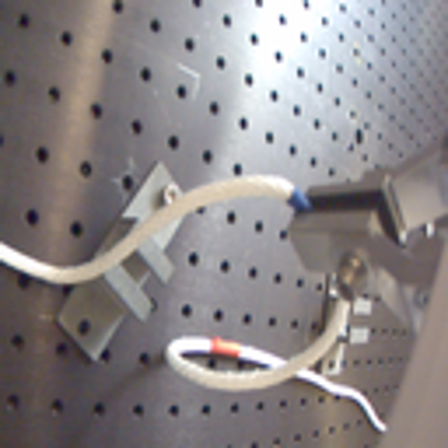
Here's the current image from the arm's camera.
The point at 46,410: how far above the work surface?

Around 0 mm

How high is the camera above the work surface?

Around 195 mm

